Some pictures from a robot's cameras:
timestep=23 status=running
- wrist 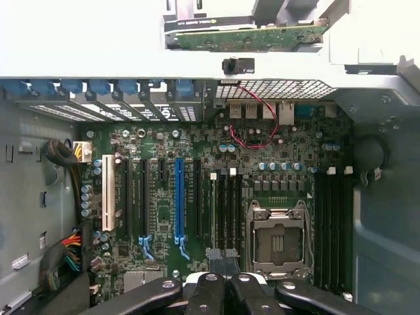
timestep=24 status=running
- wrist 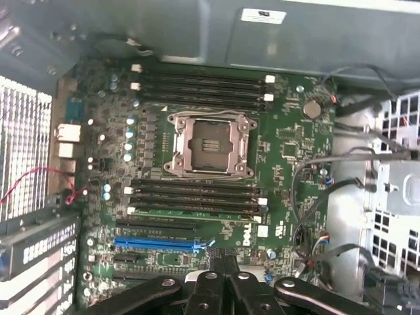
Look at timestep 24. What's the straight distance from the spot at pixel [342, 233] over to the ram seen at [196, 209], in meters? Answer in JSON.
{"result_m": 0.186}
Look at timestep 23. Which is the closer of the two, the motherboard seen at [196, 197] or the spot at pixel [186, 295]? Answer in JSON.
{"result": "spot at pixel [186, 295]"}
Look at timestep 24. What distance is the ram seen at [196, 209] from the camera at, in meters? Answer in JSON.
{"result_m": 0.298}
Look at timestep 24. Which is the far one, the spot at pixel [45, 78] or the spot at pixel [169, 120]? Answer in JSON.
{"result": "spot at pixel [169, 120]"}
